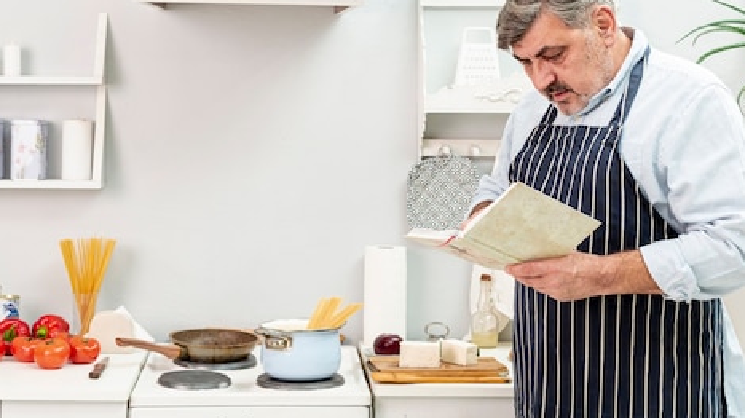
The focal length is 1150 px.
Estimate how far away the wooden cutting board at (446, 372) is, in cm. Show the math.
Edge pixels: (367, 370), (508, 370)
Physical size ≈ 34.1 cm
Size in the image = 508 - 367 = 141 px
Distance from the camera = focal length × physical size / size in the image = 1150 × 34.1 / 141 = 278.1 cm
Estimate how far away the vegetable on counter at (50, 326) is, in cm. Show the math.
Edge pixels: (31, 329), (69, 325)
Physical size ≈ 10.1 cm
Size in the image = √((69 - 31)² + (329 - 325)²) = 38 px
Distance from the camera = focal length × physical size / size in the image = 1150 × 10.1 / 38 = 305.7 cm
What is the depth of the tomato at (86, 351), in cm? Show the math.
Edge pixels: (69, 350), (101, 350)
Physical size ≈ 7.9 cm
Size in the image = 101 - 69 = 32 px
Distance from the camera = focal length × physical size / size in the image = 1150 × 7.9 / 32 = 283.9 cm
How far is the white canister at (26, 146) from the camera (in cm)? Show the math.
Edge pixels: (29, 119), (28, 180)
Physical size ≈ 16.7 cm
Size in the image = √((29 - 28)² + (180 - 119)²) = 61 px
Distance from the camera = focal length × physical size / size in the image = 1150 × 16.7 / 61 = 314.8 cm
